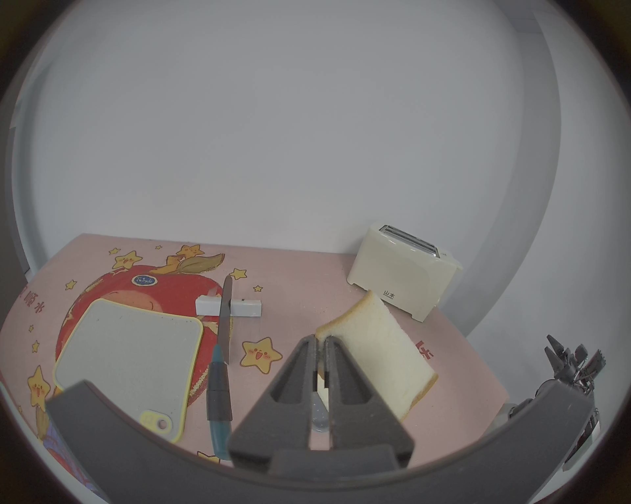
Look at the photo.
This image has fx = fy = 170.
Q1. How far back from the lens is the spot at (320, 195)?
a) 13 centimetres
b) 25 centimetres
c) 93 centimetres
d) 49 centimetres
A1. d)

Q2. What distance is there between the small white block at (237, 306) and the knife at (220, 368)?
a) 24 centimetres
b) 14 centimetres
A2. b)

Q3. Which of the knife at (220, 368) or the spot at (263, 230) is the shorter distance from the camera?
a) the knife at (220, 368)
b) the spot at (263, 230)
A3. a)

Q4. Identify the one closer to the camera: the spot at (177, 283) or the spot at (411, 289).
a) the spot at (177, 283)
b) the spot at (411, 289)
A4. a)

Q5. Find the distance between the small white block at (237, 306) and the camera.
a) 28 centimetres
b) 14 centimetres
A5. a)

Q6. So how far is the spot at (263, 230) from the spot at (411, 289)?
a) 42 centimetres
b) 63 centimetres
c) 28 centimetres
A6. a)

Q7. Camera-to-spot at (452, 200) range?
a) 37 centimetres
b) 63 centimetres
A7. b)

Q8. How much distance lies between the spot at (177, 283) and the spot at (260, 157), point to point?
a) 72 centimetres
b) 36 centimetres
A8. b)

